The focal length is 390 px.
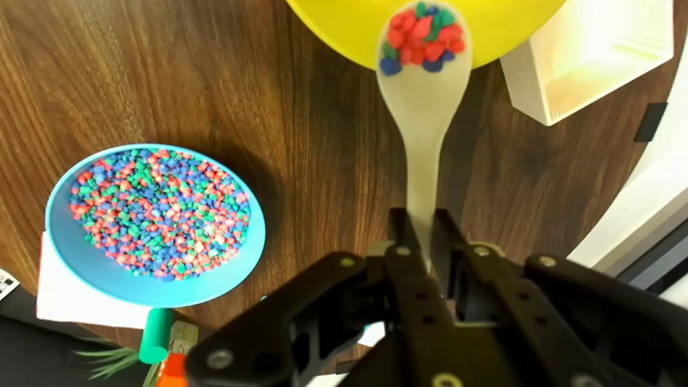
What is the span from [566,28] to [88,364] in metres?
1.420

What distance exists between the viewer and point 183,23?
0.325 meters

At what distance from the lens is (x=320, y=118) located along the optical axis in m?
0.393

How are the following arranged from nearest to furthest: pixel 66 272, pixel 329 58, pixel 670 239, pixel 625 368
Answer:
pixel 625 368 < pixel 329 58 < pixel 66 272 < pixel 670 239

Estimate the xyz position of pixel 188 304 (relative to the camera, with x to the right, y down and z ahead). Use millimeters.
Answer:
(-158, 109, 392)

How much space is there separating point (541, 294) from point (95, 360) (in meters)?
1.428

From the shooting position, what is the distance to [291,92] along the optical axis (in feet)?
1.225

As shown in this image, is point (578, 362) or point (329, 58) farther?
point (329, 58)

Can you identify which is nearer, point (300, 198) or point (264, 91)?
point (264, 91)

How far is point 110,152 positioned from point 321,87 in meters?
0.187

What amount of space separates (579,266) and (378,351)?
7.2 cm

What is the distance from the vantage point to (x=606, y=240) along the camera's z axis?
0.894 m

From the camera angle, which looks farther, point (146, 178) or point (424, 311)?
point (146, 178)

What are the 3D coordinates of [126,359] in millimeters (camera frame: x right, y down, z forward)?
(-676, 504, 1205)

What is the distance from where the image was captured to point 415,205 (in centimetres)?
16.2

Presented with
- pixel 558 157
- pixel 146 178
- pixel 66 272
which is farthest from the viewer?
pixel 558 157

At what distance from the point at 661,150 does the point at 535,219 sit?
44.2 centimetres

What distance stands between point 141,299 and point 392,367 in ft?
1.220

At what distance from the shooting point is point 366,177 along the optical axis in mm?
441

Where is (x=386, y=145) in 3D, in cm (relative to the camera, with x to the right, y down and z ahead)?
(4.2, -5.4, 42.6)

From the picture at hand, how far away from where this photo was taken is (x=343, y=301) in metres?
0.115

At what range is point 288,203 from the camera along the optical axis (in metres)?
0.437

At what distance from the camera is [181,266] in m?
0.396
